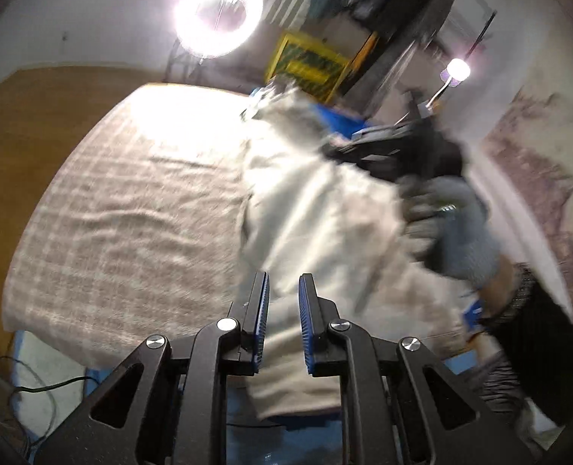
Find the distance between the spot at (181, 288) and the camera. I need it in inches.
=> Approximately 8.8 in.
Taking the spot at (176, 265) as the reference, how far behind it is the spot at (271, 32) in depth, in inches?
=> About 21.4 in further away.
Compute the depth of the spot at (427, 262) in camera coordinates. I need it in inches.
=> Around 5.9 in.
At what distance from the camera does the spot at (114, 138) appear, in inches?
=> 12.0 in from the camera.
